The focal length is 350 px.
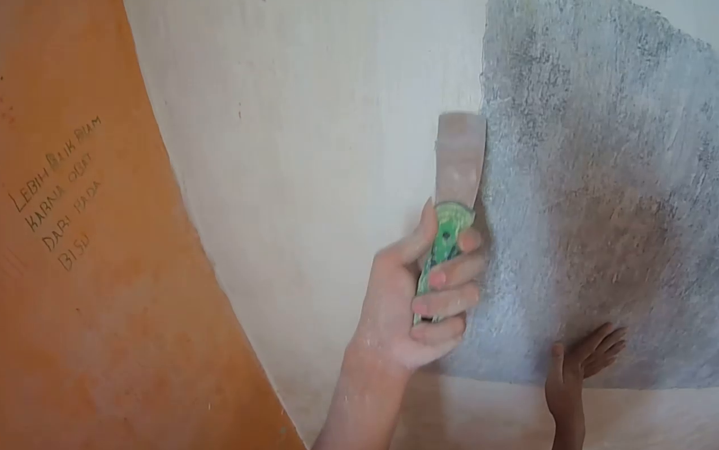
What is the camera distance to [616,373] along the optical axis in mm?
428

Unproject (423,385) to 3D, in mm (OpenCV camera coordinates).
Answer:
(118, 283, 568)

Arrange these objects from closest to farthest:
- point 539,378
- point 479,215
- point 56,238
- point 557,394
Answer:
point 56,238, point 479,215, point 557,394, point 539,378

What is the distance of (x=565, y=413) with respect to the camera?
1.182ft

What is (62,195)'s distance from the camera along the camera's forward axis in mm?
224

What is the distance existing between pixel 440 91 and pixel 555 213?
6.34 inches

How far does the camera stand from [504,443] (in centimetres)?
68.0

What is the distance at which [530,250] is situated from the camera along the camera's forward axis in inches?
13.36

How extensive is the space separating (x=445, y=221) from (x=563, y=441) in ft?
1.205

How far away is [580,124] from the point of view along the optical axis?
0.805 feet

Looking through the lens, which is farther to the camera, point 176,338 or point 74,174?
point 176,338

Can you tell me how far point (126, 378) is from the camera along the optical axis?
0.300 m

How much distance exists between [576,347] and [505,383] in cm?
16.1

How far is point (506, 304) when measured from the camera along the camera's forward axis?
393 millimetres

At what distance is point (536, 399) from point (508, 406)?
2.32 inches

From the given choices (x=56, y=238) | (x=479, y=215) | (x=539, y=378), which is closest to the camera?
(x=56, y=238)

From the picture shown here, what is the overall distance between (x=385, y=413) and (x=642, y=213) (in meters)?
0.322

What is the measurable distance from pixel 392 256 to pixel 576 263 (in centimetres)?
23.0

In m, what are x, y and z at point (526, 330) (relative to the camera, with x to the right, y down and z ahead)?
(0.227, 0.136, 0.415)

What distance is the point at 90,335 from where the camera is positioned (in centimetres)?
25.7

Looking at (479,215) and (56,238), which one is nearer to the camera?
(56,238)

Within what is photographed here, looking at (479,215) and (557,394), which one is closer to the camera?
(479,215)

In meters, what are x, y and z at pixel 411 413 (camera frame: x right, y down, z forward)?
(0.116, 0.395, 0.656)
